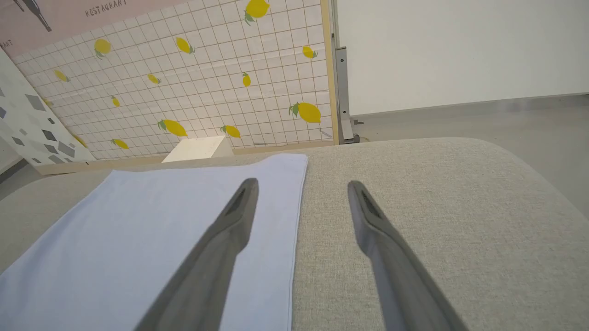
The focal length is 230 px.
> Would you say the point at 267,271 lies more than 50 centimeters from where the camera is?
No.
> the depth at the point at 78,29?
70.4 centimeters.
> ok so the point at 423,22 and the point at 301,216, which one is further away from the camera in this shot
The point at 423,22.
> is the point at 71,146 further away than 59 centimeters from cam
Yes.
